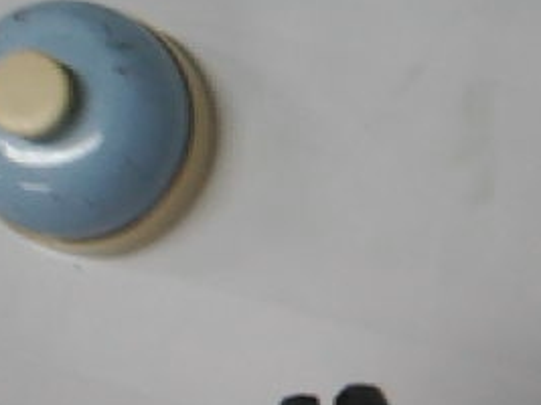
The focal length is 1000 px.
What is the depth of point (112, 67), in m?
0.24
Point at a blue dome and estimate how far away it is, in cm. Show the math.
Position in the image: (78, 179)
Edges: (16, 226), (122, 14)
Size in pixels = sqrt((122 - 16)**2 + (226 - 14)**2) = 237 px
Real size ~ 5.9 cm
Distance from the camera = focal length * real size / size in pixels = 1000 * 5.9 / 237 = 24.9 cm
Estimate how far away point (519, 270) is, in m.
0.25
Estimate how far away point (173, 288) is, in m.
0.26
